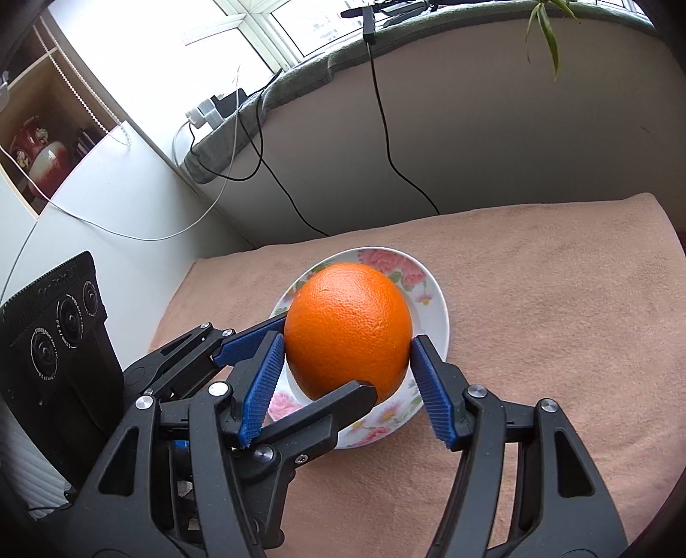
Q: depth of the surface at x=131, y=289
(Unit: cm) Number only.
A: 42.5
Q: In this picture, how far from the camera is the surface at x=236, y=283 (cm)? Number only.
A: 40.2
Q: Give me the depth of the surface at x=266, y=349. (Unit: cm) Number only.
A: 10.0
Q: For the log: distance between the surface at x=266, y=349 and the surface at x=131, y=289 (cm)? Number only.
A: 53.2
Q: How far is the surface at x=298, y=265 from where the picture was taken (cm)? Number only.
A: 34.1
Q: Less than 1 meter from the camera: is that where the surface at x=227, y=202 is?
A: Yes.
